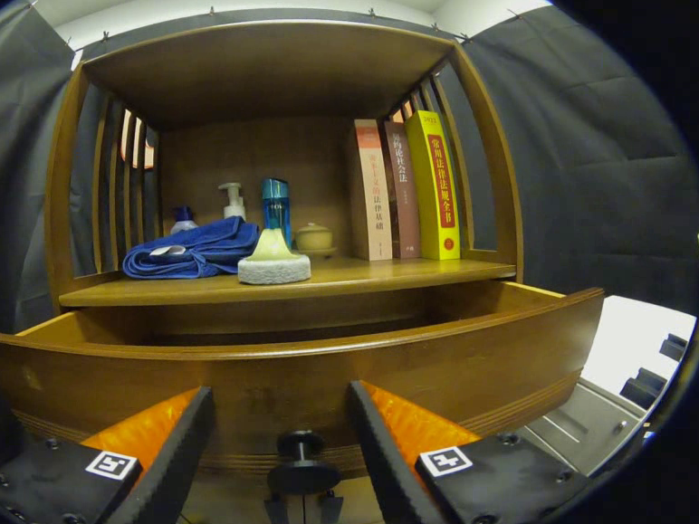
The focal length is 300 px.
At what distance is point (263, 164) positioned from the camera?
1.992ft

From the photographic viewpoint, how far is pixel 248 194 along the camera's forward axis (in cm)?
60.4

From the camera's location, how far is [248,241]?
1.350 ft

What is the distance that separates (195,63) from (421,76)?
1.306ft

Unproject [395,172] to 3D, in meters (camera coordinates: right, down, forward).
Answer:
(0.086, -0.176, 0.492)

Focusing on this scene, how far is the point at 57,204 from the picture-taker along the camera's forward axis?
0.21m

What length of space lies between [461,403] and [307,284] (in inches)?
7.20

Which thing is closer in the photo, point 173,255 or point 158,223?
point 173,255

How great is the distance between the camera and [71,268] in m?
0.24

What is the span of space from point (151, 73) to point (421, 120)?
45.5 cm

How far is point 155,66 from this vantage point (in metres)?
0.29

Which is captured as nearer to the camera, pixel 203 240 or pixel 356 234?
pixel 203 240

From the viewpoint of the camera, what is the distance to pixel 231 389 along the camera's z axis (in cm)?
14.1

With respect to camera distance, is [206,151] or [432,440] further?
[206,151]

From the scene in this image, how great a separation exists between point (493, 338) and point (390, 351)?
80 millimetres

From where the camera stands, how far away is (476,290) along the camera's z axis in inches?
15.02

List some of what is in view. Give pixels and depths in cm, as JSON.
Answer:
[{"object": "small lidded pot", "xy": [313, 237], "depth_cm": 55.4}, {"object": "pale sponge-like scrubber", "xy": [275, 263], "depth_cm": 28.3}, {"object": "blue cloth", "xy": [193, 252], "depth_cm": 33.8}, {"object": "blue bottle", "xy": [275, 206], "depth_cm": 55.8}, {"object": "pump bottle", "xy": [233, 202], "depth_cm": 56.6}, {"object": "wooden drawer", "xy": [287, 372], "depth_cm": 14.8}]

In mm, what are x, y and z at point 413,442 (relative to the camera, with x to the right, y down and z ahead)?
(29, 75, 89)
